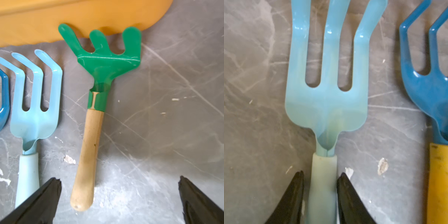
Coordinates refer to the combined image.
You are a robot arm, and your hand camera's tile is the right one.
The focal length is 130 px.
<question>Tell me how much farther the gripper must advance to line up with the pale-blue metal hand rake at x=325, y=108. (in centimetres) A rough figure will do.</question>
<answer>approx. 2cm</answer>
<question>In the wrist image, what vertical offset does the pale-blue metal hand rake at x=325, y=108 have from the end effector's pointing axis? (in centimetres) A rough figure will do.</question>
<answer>up 4cm</answer>
